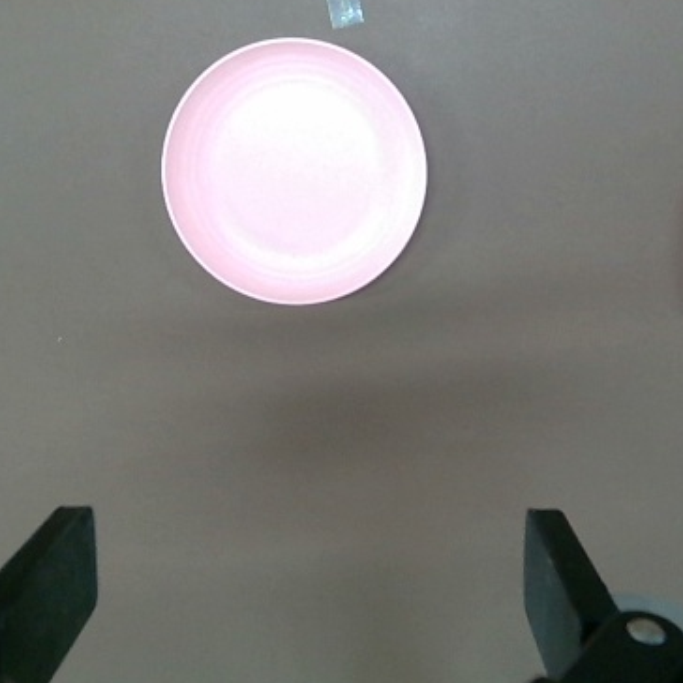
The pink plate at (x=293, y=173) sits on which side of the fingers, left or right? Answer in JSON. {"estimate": "left"}
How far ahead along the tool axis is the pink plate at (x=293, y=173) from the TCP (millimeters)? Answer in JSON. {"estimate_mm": 400}
